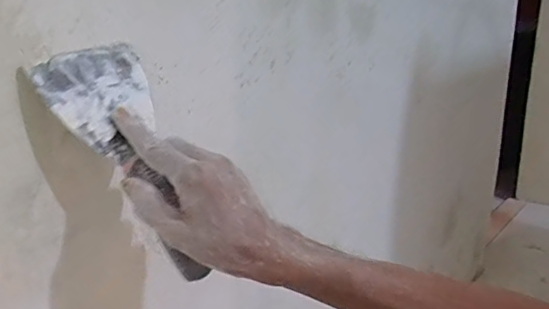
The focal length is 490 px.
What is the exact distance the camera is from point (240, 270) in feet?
1.17

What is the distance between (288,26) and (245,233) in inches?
12.51

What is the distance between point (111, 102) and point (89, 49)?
4.7cm

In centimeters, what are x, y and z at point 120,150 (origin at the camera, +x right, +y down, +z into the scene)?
(-12.0, -0.3, 38.1)

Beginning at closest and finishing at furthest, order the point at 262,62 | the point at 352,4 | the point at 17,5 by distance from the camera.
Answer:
the point at 17,5 < the point at 262,62 < the point at 352,4

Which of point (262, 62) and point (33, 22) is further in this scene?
point (262, 62)

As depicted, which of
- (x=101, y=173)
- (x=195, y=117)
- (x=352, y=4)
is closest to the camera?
(x=101, y=173)

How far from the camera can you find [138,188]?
365 millimetres

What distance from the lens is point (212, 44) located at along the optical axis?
1.624ft

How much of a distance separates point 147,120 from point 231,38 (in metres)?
0.15

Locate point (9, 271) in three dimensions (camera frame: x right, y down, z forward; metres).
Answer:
(-0.200, 0.089, 0.369)

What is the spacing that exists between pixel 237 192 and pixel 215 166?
2.6cm

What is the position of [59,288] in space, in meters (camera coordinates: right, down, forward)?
(-0.176, 0.110, 0.401)

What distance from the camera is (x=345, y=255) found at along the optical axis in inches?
14.49

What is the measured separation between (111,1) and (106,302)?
261mm

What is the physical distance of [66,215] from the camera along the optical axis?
1.302ft

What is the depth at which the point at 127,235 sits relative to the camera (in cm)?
43.8

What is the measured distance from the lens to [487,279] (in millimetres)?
1494

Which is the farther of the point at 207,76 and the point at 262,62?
the point at 262,62

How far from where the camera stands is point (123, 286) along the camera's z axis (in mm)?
444

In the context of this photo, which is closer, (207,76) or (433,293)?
(433,293)

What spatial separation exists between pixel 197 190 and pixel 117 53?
0.490 ft

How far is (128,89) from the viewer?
403 mm
